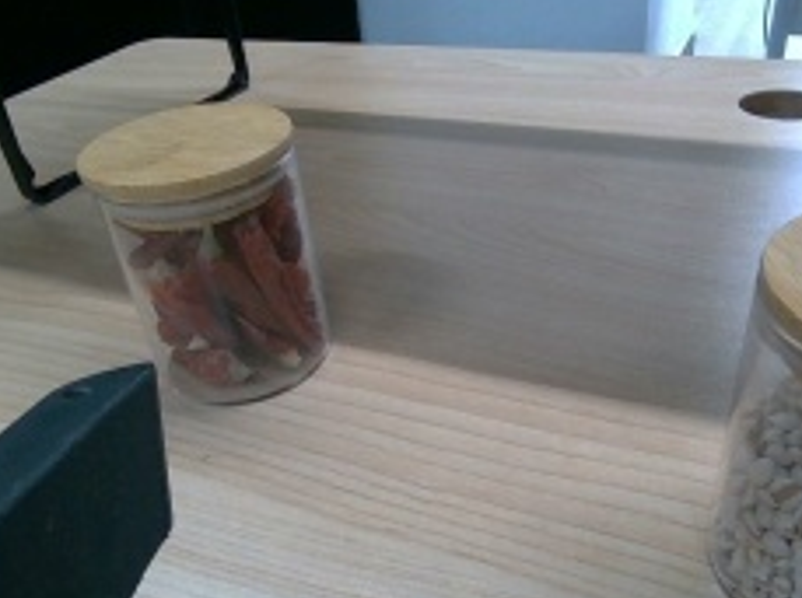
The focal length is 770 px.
What's the grasp width for the chilli jar at pixel (204, 253) in centimeters? Use a full sentence. The real-world width of the chilli jar at pixel (204, 253) is close to 6.1 centimeters.
So how long's the chilli jar at pixel (204, 253) in centimeters? Use a full sentence. The actual length of the chilli jar at pixel (204, 253) is close to 10.1 centimeters.
What's the length of the vector from the chilli jar at pixel (204, 253) to the seed jar at pixel (782, 498) in centimeters? Use a full sentence. Going straight from the chilli jar at pixel (204, 253) to the seed jar at pixel (782, 498) covers 17.3 centimeters.
